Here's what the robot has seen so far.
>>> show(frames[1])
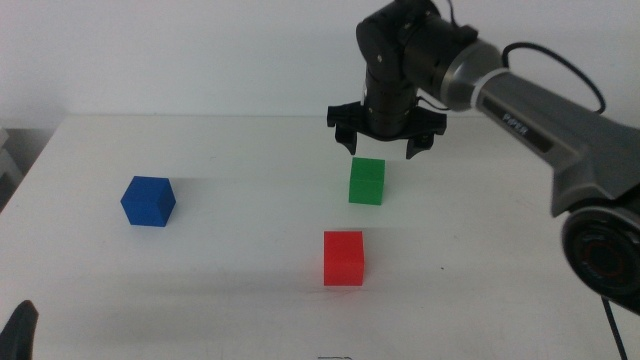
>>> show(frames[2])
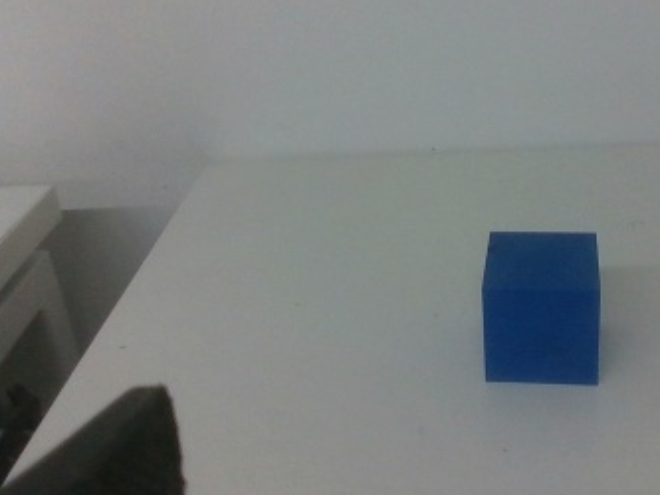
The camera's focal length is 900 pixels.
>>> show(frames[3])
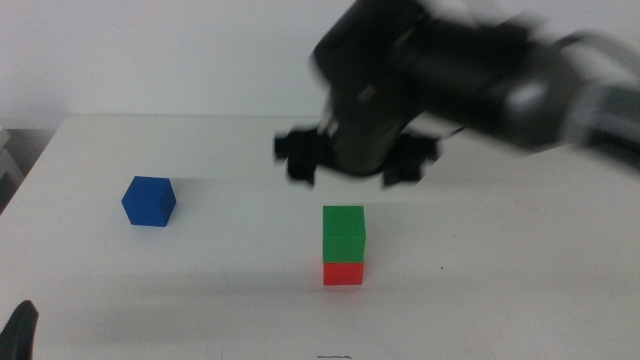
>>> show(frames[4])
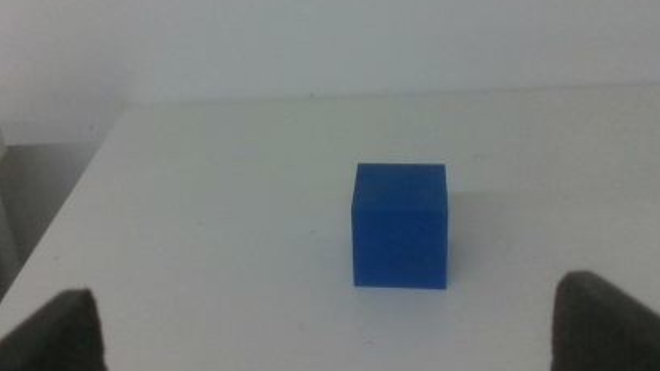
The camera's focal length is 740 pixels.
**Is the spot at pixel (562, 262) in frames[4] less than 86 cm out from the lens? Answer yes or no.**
yes

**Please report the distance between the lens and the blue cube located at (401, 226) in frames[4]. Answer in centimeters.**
39.3

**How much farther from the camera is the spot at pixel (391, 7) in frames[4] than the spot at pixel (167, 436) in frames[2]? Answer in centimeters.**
49.3

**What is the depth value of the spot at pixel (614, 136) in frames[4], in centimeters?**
55.8

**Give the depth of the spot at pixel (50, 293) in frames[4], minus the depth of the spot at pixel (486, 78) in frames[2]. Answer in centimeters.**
-18.2

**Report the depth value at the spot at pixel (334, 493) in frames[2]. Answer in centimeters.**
36.5

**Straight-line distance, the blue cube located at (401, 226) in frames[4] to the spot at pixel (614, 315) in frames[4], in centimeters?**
29.2

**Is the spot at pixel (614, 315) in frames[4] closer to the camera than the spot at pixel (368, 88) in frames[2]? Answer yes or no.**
yes

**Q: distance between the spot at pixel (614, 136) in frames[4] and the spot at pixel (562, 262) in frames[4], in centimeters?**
17.2

